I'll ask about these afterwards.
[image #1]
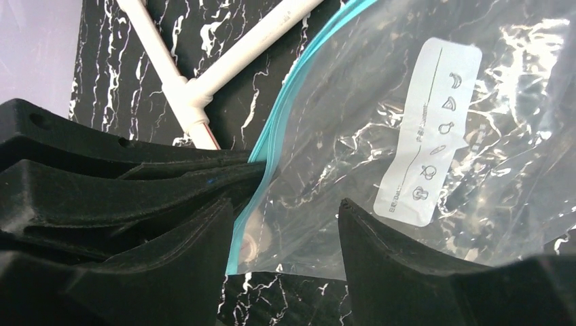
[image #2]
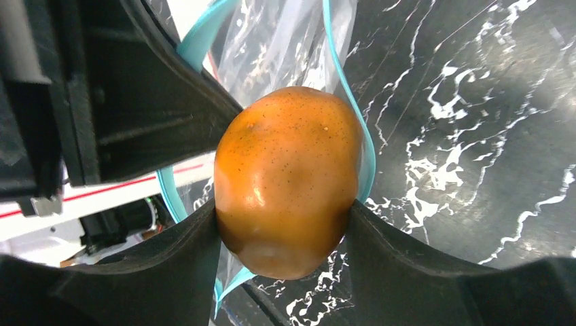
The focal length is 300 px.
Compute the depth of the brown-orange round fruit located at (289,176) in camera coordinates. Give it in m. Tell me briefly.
Roughly 0.113 metres from the viewpoint.
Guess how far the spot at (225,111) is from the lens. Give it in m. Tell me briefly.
Around 0.143 metres.
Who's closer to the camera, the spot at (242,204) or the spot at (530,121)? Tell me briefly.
I'd say the spot at (242,204).
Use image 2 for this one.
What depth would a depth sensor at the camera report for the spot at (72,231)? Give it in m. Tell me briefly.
It's about 0.380 metres away.
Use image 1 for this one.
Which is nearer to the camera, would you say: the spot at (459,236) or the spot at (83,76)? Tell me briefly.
The spot at (459,236) is nearer.
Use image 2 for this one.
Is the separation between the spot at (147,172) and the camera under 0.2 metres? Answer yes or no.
yes
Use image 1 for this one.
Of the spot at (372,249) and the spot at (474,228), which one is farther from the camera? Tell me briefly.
Looks like the spot at (474,228).
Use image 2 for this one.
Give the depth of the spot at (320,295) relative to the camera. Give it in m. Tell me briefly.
Its depth is about 0.341 metres.
